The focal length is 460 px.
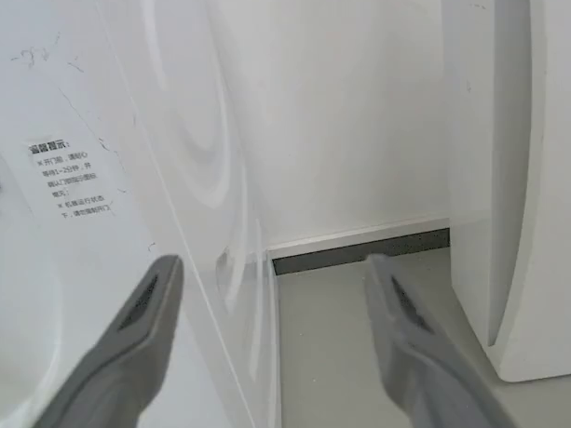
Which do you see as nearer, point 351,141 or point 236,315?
point 236,315

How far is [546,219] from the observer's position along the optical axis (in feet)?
1.50

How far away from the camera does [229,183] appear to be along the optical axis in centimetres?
58.3

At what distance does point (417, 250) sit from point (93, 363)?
87.2 centimetres

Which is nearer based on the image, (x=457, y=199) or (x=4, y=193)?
(x=4, y=193)

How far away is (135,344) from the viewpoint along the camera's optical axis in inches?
3.12

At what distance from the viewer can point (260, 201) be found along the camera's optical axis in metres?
0.85

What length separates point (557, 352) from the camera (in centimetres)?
56.9

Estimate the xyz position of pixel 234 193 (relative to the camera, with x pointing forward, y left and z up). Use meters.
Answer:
(0.595, 0.067, 0.026)

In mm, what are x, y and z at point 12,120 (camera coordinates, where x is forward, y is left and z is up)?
(236, 144, 49)

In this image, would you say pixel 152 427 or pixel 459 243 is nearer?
pixel 152 427

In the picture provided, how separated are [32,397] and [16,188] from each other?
198 mm

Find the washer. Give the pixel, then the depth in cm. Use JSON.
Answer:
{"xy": [62, 192], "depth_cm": 25.7}

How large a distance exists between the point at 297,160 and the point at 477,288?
36.1 cm

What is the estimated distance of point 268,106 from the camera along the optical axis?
0.76 meters

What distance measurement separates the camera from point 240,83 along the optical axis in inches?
29.25

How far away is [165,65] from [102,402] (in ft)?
1.18

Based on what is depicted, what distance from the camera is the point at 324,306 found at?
832 mm
